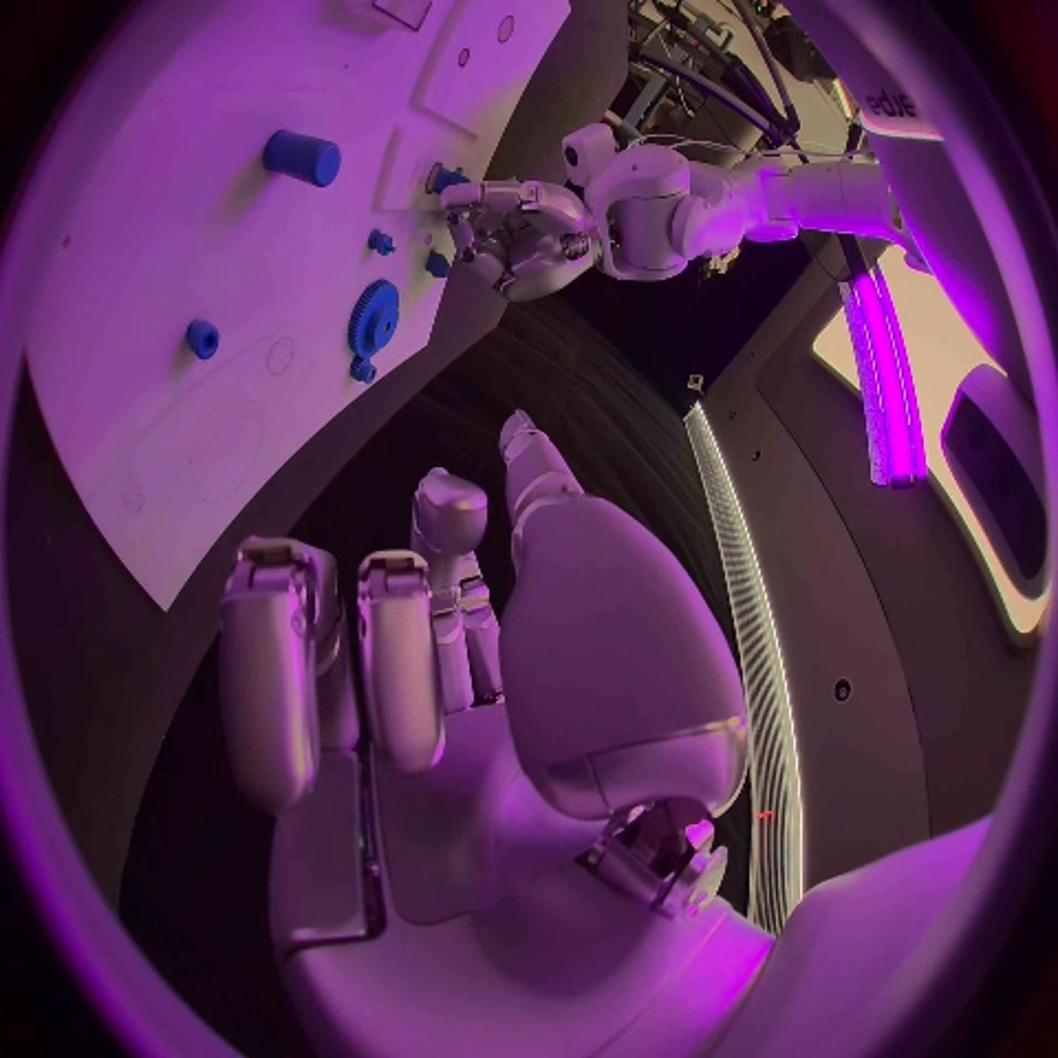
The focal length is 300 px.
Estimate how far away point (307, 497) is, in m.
0.28
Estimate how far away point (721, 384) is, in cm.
222.8
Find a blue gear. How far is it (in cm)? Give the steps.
Location: (375, 318)
Edges: (373, 283), (373, 353)
Size in pixels = 353 - 283 = 70 px
Actual size ≈ 5.1 cm
Distance = focal length × actual size / size in pixels = 300 × 5.1 / 70 = 21.9 cm
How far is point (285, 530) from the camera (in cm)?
25.8
